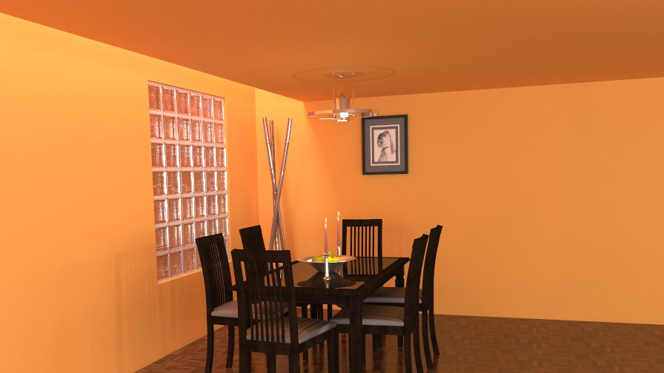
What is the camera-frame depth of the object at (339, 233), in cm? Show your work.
Edge pixels: (339, 211), (339, 255)
Actual span across the line of sight ≈ 26.6 cm
Span in pixels = 255 - 211 = 44 px
Focal length ≈ 660 px
Depth = focal length · actual span / span in pixels = 660 · 26.6 / 44 = 399.0 cm
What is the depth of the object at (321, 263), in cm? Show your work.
Edge pixels: (297, 259), (355, 259)
Actual span across the line of sight ≈ 32.9 cm
Span in pixels = 355 - 297 = 58 px
Depth = focal length · actual span / span in pixels = 660 · 32.9 / 58 = 374.4 cm
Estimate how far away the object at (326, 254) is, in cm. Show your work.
Edge pixels: (327, 220), (327, 283)
Actual span across the line of sight ≈ 32.7 cm
Span in pixels = 283 - 220 = 63 px
Depth = focal length · actual span / span in pixels = 660 · 32.7 / 63 = 342.6 cm
